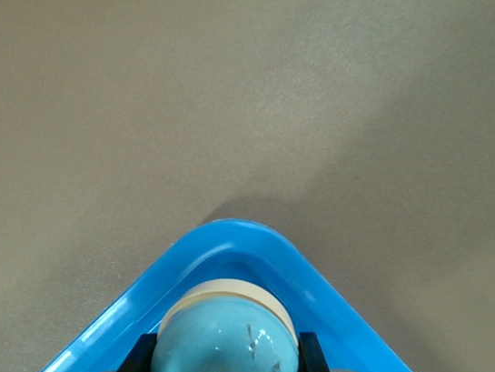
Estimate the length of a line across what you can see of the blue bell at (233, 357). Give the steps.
True size ≈ 5.4 cm
Edge pixels: (153, 357), (298, 357)
Size in the image = 298 - 153 = 145 px
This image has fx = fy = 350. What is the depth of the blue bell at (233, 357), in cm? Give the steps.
Depth = focal length × true size / size in the image = 350 × 5.4 / 145 = 13.0 cm
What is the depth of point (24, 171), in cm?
18.2
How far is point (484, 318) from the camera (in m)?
0.20
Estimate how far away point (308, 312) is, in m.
0.17
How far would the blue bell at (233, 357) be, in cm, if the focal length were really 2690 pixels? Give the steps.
Depth = focal length × true size / size in the image = 2690 × 5.4 / 145 = 100.2 cm
